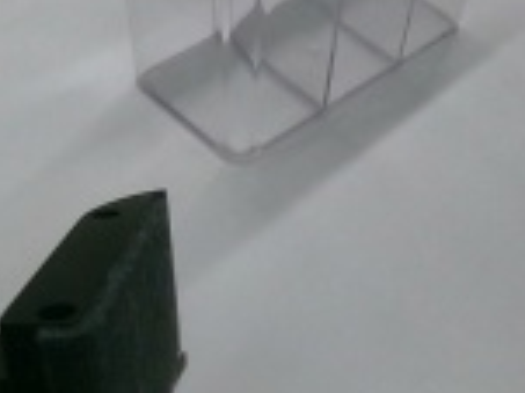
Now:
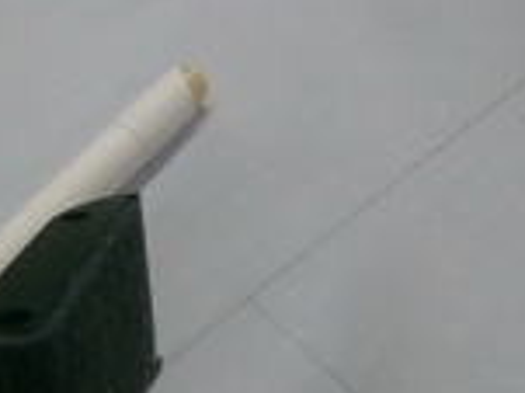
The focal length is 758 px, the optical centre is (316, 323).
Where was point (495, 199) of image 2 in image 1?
out of view
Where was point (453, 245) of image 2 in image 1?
out of view
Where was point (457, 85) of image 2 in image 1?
out of view
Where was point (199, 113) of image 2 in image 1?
out of view
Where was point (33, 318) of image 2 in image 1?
on the gripper
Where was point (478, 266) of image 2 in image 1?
out of view
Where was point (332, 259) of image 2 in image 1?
out of view
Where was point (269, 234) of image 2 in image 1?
out of view
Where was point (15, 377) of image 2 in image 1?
on the gripper
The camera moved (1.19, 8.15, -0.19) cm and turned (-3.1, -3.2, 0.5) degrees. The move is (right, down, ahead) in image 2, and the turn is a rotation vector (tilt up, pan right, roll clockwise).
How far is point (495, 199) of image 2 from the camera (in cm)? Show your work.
In image 1: out of view, so can't triangulate
Depth by eye ≈ 19.2 cm
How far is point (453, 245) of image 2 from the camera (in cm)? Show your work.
In image 1: out of view, so can't triangulate
Depth by eye ≈ 18.4 cm
